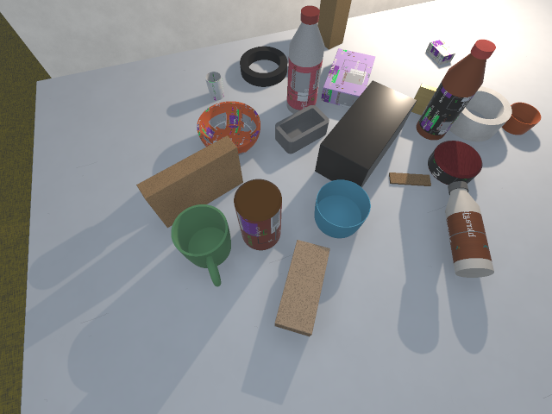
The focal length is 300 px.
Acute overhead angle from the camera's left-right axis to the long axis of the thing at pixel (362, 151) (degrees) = 54 degrees
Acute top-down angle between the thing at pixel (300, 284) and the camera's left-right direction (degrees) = 74 degrees
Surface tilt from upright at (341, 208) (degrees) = 90 degrees
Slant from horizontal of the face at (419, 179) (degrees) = 2 degrees
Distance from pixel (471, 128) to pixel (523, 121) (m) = 0.15 metres
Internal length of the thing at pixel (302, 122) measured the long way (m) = 0.08 metres
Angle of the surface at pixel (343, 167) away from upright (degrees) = 0 degrees
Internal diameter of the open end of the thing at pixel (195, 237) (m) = 0.08 metres
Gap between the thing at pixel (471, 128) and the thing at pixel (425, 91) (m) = 0.04 metres
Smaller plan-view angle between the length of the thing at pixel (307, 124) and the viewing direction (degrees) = 55 degrees
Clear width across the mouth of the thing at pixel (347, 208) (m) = 0.08 metres
